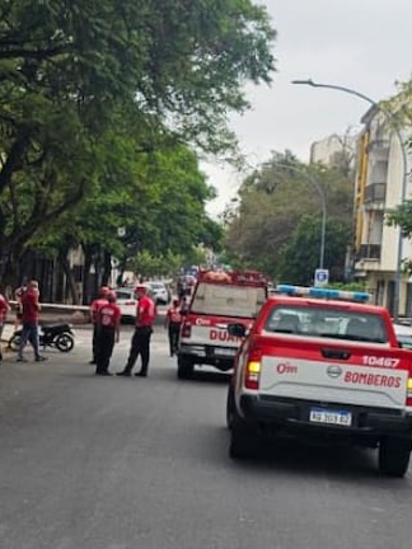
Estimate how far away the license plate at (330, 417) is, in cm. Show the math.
Edges: (309, 414), (351, 419)
Real size ≈ 41.9 cm
Apparent size = √((351 - 309)² + (419 - 414)²) = 42 px
Focal length ≈ 1090 px
Depth = focal length × real size / apparent size = 1090 × 41.9 / 42 = 1087.4 cm
